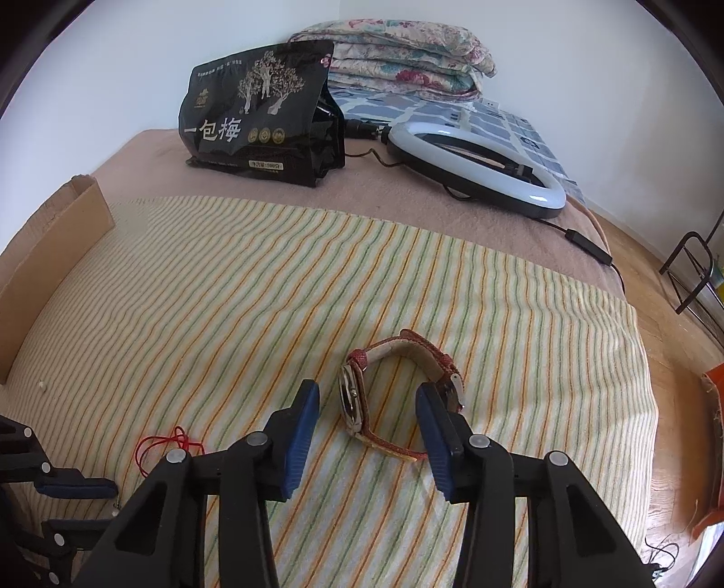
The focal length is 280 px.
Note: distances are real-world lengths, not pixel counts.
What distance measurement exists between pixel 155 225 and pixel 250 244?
4.92 inches

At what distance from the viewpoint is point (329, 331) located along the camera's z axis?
0.15 metres

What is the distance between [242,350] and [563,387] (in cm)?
19.1

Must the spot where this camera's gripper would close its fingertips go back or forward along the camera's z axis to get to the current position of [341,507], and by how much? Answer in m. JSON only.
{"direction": "back", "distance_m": 0.029}

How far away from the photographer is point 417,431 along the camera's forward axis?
0.405 feet

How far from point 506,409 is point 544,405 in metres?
0.03

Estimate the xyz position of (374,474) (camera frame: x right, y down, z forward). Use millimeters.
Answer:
(5, 72, 110)

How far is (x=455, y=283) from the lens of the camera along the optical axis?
7.02 inches

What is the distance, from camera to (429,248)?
0.648ft

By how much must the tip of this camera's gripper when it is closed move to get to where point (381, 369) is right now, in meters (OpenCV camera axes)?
(0.008, -0.008, 0.012)

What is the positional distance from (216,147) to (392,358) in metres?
0.31

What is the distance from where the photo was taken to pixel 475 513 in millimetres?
49

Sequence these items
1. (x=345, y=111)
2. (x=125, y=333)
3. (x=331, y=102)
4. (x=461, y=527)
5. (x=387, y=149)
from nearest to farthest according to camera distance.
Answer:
1. (x=461, y=527)
2. (x=125, y=333)
3. (x=331, y=102)
4. (x=387, y=149)
5. (x=345, y=111)

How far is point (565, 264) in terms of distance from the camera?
21.4 cm

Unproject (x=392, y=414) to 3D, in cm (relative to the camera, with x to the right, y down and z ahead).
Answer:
(1.4, 4.9, 12.8)

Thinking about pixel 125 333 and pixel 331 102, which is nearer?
pixel 125 333

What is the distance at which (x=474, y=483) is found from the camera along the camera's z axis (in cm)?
6.3

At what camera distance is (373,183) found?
26.2 centimetres

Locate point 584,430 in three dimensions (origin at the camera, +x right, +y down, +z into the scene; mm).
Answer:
(136, 71, 119)

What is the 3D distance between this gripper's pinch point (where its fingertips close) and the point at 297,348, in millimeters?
43

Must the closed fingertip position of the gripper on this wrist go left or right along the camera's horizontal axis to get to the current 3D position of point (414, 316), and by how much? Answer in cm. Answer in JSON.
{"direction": "right", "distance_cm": 2.9}

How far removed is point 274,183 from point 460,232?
189 mm

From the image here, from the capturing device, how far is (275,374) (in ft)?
0.44

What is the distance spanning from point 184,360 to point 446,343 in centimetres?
15.0

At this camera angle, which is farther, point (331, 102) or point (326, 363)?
point (331, 102)

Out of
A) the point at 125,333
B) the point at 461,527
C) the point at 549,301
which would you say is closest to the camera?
the point at 461,527
